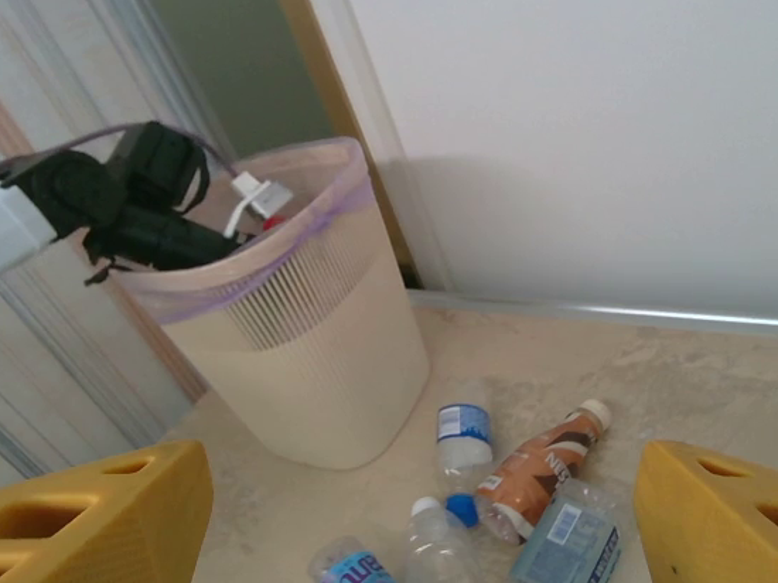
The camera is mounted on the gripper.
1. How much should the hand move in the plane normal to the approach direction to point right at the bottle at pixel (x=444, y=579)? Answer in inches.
Go 0.7 inches to the right and 14.1 inches down.
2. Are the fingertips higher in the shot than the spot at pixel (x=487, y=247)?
No.
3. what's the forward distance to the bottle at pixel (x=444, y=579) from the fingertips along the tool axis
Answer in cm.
21.9 centimetres forward.
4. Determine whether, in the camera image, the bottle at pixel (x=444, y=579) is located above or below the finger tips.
The bottle at pixel (x=444, y=579) appears below the finger tips in the camera image.
